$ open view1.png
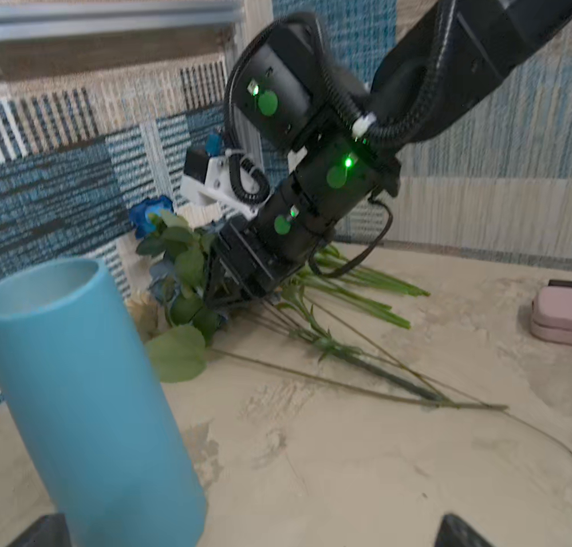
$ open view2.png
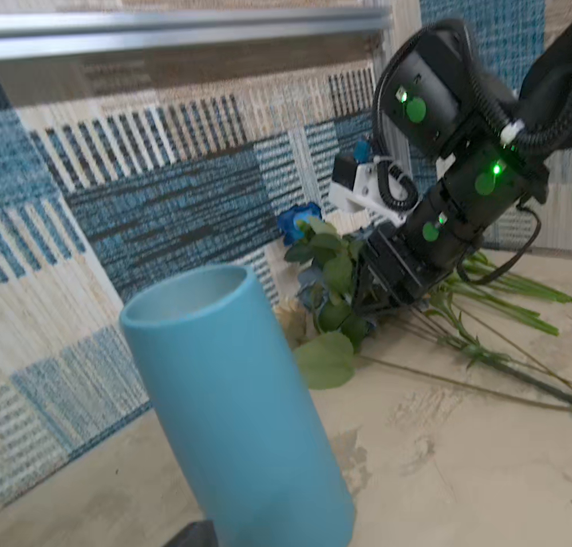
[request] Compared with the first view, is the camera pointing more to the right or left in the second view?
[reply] Left.
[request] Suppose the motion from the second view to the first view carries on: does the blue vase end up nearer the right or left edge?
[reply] Left.
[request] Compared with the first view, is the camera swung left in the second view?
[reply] Yes.
